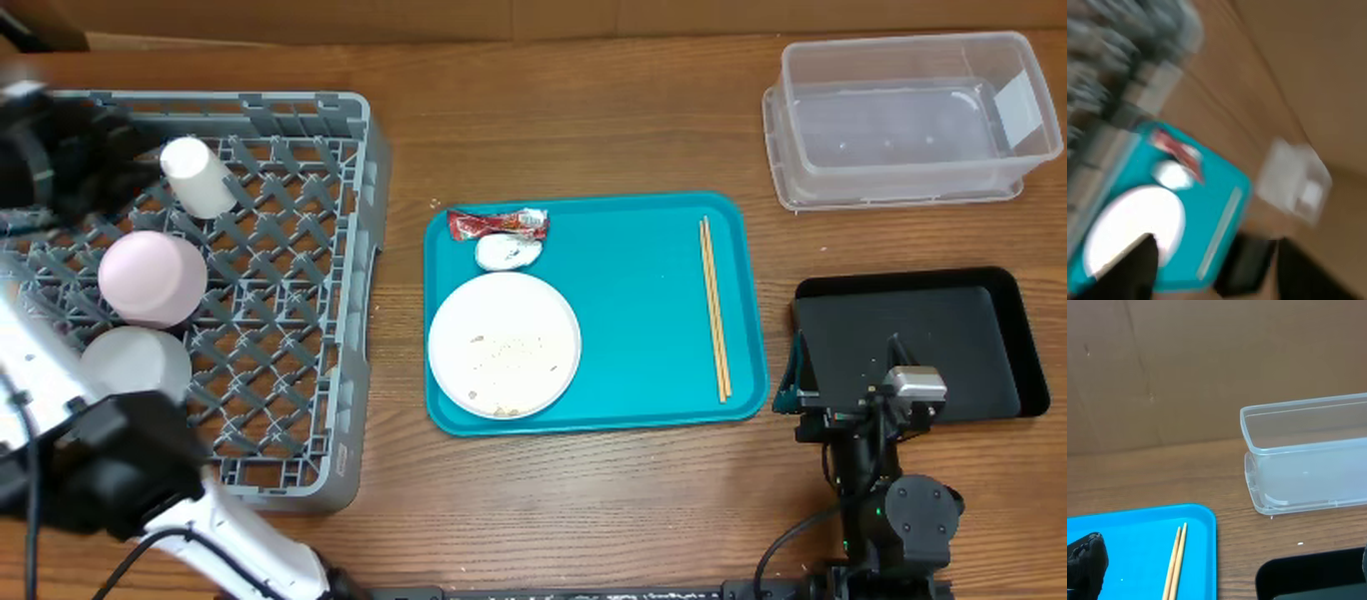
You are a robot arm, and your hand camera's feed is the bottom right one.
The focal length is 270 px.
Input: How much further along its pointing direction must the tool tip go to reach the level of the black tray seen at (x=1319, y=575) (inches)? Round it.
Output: about 5 inches
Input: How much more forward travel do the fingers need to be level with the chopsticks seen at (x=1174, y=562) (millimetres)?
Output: about 162 millimetres
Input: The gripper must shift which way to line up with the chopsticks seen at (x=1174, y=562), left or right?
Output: left
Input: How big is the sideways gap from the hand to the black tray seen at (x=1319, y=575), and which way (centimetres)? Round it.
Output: 8 centimetres to the right
